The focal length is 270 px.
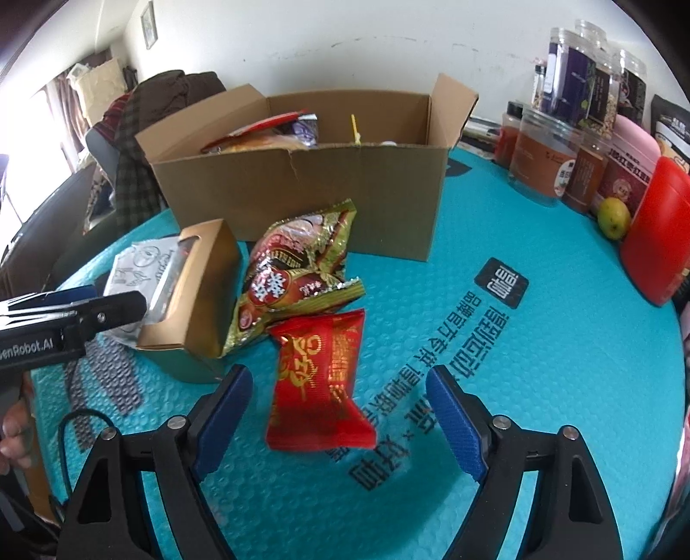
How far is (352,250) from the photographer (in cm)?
19.3

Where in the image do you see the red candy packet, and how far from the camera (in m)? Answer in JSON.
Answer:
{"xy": [319, 383], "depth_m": 0.108}

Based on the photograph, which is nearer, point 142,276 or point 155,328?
point 155,328

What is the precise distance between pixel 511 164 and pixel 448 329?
0.860 ft

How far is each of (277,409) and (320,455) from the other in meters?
0.03

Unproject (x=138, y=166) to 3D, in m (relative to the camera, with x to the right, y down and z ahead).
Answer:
(-0.528, -0.332, 0.482)

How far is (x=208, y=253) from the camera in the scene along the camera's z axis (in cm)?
14.0

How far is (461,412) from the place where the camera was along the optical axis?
0.254ft

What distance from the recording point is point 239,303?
0.459ft

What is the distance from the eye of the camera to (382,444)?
0.11 meters

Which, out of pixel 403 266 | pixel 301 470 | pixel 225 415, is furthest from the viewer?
pixel 403 266

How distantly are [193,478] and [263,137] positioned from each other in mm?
274

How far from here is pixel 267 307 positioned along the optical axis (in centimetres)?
12.8

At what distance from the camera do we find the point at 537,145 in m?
0.20

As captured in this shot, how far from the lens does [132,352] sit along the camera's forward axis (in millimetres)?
150

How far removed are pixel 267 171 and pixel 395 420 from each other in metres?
0.16

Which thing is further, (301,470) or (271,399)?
(271,399)

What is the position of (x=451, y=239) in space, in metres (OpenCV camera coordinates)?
(0.091, -0.045, 0.201)
